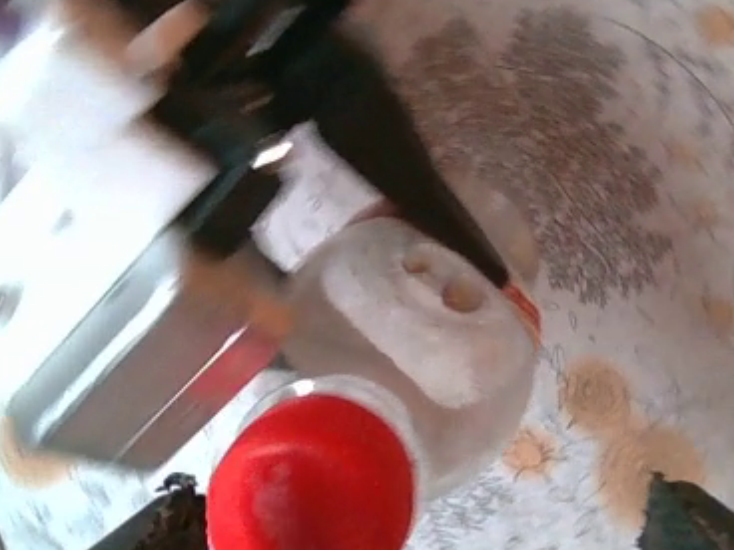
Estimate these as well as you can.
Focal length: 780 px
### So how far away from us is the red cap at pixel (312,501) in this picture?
109 mm

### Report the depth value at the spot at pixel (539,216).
350 mm

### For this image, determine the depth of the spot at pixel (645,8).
363 mm

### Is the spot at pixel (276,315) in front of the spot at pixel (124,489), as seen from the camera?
yes

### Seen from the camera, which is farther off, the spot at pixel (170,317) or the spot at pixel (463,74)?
the spot at pixel (463,74)

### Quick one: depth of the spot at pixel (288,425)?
111 mm

